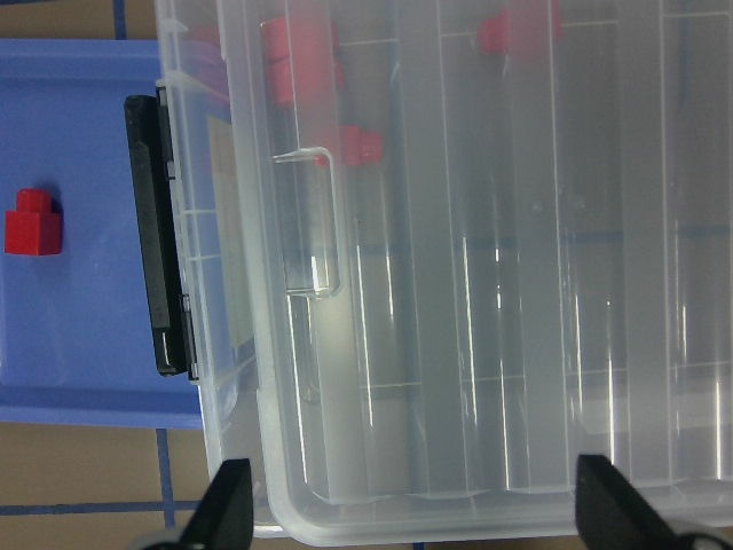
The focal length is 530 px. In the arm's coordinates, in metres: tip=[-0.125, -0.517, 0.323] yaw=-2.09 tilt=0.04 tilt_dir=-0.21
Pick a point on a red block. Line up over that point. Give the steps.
Red block: at (31, 224)
Spot straight below the gripper: (391, 315)
Offset right in the image ~ -0.306 m
Offset up in the image ~ 0.088 m
Image right, in the arm's axes = (cos(yaw), sin(yaw)) = (cos(-2.09), sin(-2.09)) = (-0.496, -0.868)
Image up, in the arm's axes = (-sin(yaw), cos(yaw)) = (0.868, -0.496)
Move = offset right * image right + offset up * image up = -0.306 * (-0.496, -0.868) + 0.088 * (0.868, -0.496) = (0.228, 0.222) m
Target = tip + move = (-0.125, -0.517) + (0.228, 0.222) = (0.103, -0.295) m
Distance to move = sqrt(0.228**2 + 0.222**2) = 0.318 m
Already lined up (within 0.02 m)? 0.318 >= 0.02, so no
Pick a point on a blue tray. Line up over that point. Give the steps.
Blue tray: at (77, 363)
Spot straight below the gripper: (391, 315)
Offset right in the image ~ -0.295 m
Offset up in the image ~ -0.042 m
Image right, in the arm's axes = (cos(yaw), sin(yaw)) = (cos(-2.09), sin(-2.09)) = (-0.496, -0.868)
Image up, in the arm's axes = (-sin(yaw), cos(yaw)) = (0.868, -0.496)
Move = offset right * image right + offset up * image up = -0.295 * (-0.496, -0.868) + (-0.042) * (0.868, -0.496) = (0.110, 0.277) m
Target = tip + move = (-0.125, -0.517) + (0.110, 0.277) = (-0.015, -0.240) m
Distance to move = sqrt(0.110**2 + 0.277**2) = 0.298 m
Already lined up (within 0.02 m)? 0.298 >= 0.02, so no
